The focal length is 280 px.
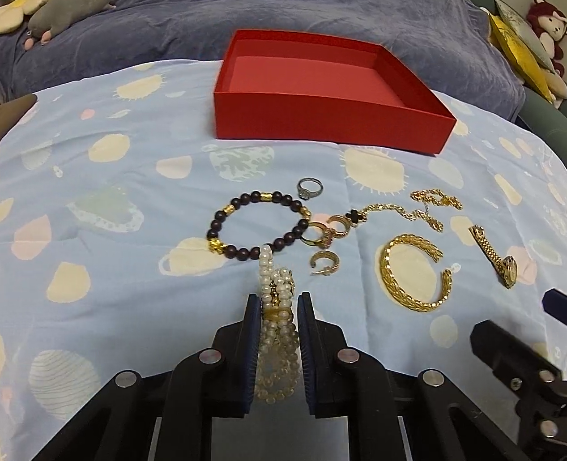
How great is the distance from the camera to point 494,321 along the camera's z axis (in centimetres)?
16.2

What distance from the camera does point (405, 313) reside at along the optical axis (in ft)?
0.531

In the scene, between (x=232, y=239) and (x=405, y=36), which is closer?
(x=232, y=239)

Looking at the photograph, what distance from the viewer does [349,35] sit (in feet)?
2.200

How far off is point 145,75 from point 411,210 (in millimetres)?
379

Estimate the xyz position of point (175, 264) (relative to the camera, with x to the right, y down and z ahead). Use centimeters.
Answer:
(-6.7, 2.1, 16.3)

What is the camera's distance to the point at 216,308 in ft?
0.496

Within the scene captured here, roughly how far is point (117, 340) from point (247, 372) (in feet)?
0.348

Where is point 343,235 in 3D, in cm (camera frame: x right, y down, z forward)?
(4.2, 0.4, 19.2)

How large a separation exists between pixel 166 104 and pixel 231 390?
307 mm

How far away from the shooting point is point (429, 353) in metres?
0.146

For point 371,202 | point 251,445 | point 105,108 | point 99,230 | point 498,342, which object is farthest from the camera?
point 105,108

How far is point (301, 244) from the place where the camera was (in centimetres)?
18.4

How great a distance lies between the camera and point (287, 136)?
0.245m

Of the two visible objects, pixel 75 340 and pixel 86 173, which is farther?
pixel 86 173

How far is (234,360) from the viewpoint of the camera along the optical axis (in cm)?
7.2

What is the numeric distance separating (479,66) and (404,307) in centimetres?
112.5

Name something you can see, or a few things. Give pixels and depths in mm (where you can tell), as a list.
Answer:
- gold hoop earring (324, 261)
- pearl bracelet (277, 292)
- gold cuff bangle (414, 272)
- silver ring (309, 189)
- gold watch (496, 260): 195 mm
- empty red box (329, 122): 235 mm
